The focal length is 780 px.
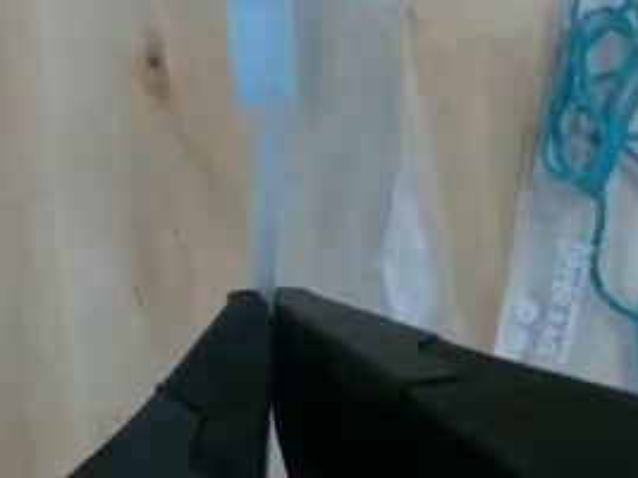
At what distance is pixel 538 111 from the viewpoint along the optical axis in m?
0.294

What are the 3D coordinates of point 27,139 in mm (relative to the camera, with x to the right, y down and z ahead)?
(-102, -35, 258)

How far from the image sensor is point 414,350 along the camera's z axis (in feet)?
0.261

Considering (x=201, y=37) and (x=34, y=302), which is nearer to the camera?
(x=34, y=302)

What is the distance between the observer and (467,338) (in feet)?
0.899

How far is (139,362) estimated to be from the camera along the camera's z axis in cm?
25.3

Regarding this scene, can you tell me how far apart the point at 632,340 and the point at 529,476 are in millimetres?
249

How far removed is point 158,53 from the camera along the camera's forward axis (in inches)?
10.70

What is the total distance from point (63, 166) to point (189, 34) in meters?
0.067

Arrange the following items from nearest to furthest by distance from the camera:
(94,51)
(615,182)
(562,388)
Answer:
(562,388), (94,51), (615,182)

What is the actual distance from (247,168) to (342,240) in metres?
0.041

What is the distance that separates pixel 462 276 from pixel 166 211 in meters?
0.104

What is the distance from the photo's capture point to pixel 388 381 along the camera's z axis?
71 mm

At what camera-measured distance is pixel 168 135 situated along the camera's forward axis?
0.878 feet

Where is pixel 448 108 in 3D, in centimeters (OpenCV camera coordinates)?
(4.5, -4.7, 28.8)

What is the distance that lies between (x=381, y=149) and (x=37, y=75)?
0.126m

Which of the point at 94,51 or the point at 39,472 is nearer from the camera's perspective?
the point at 39,472

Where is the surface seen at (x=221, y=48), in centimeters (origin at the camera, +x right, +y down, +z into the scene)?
(-3.6, -6.9, 27.6)

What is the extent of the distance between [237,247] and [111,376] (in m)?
0.060

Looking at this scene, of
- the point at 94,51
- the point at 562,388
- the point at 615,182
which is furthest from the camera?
the point at 615,182

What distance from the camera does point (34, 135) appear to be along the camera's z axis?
259 millimetres

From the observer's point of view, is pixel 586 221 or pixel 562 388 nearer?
pixel 562 388

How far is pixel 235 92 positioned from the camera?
274 mm
